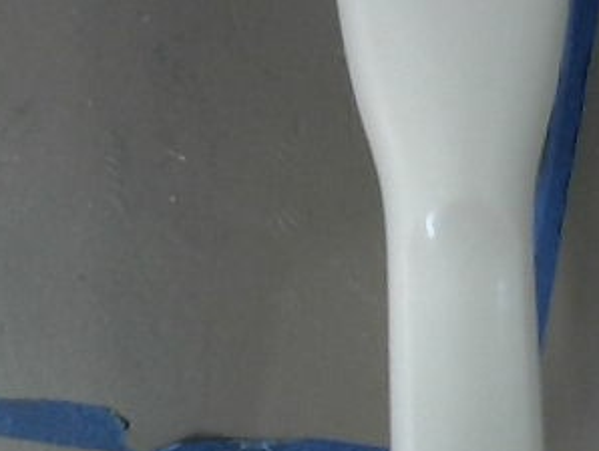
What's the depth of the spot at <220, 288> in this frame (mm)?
Close to 207 millimetres.
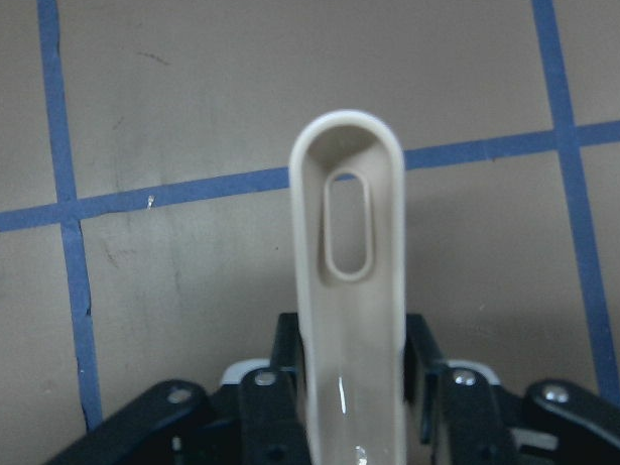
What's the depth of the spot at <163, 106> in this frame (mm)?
Close to 229 millimetres.
